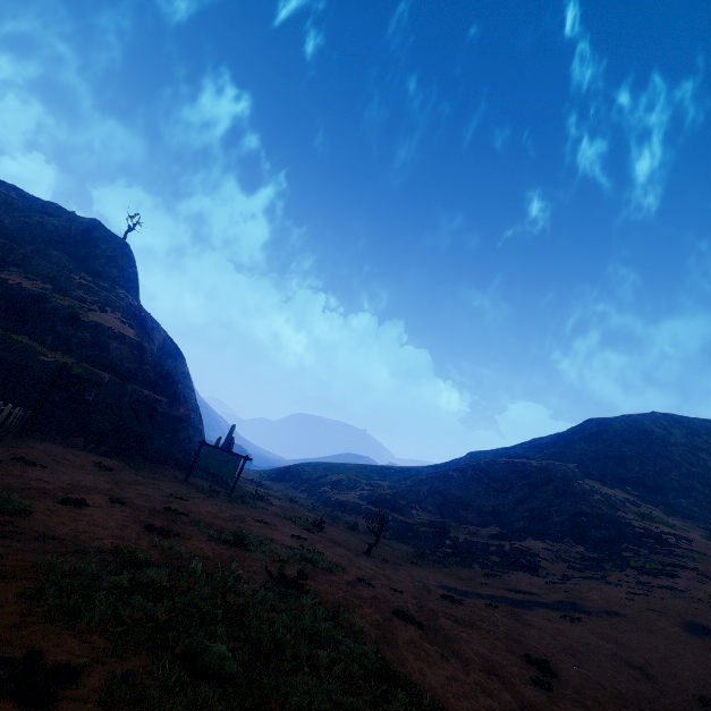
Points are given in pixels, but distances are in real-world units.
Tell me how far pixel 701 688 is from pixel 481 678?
7.51 metres

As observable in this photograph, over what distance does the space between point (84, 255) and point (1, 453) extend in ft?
114

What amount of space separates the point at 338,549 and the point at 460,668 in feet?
28.1

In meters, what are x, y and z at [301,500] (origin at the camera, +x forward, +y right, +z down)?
(35.72, -5.36, 14.30)

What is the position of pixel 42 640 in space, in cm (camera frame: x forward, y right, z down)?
(345, -298, 271)

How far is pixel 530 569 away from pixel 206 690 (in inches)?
831

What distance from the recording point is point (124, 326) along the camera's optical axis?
27657mm

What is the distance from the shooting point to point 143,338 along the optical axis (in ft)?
99.4

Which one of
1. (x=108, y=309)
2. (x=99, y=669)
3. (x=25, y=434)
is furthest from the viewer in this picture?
(x=108, y=309)

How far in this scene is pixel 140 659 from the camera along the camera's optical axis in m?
3.69

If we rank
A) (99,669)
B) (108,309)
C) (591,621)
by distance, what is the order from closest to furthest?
(99,669), (591,621), (108,309)

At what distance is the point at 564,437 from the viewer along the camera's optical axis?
46.0m

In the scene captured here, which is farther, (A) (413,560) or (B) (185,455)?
(B) (185,455)

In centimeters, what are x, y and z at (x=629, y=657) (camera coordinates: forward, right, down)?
(990, 743, 818)

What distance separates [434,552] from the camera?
22932mm

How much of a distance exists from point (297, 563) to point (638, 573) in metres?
17.6

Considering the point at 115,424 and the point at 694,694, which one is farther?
the point at 115,424

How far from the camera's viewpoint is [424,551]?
2136 centimetres

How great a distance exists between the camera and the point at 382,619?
25.1ft

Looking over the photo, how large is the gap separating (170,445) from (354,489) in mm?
24874

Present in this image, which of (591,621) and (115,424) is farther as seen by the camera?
(115,424)

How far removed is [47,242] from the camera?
112ft

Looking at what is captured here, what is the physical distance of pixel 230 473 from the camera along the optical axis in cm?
1874
